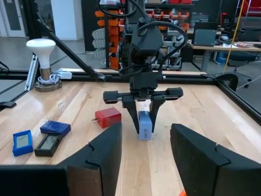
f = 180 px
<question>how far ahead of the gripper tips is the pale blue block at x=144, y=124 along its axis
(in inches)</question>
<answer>9.7 in</answer>
